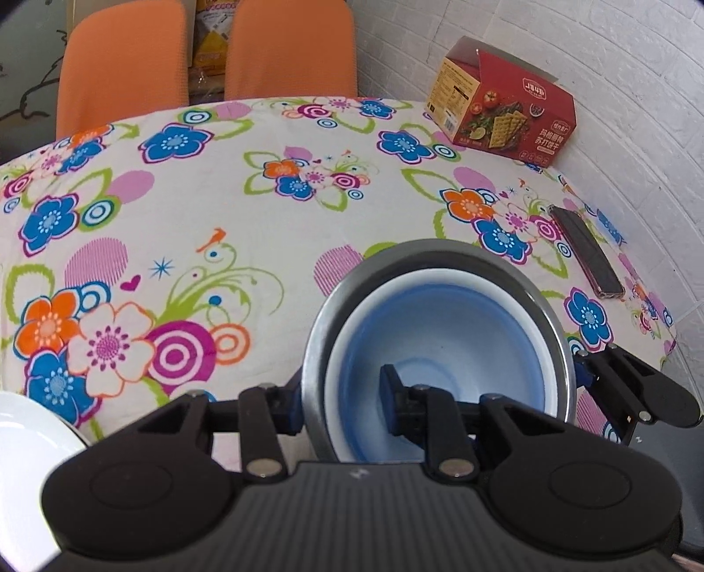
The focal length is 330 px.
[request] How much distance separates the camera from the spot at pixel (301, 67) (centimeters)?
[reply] 71.6 centimeters.
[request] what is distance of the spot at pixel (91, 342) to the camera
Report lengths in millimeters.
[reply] 165 millimeters.
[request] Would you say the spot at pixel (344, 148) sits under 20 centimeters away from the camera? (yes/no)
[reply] No.
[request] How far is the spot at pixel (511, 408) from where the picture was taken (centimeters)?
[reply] 8.8 centimeters.
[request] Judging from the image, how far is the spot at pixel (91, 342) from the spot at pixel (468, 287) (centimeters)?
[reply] 23.8 centimeters.
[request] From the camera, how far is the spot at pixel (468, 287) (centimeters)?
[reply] 14.6 centimeters.
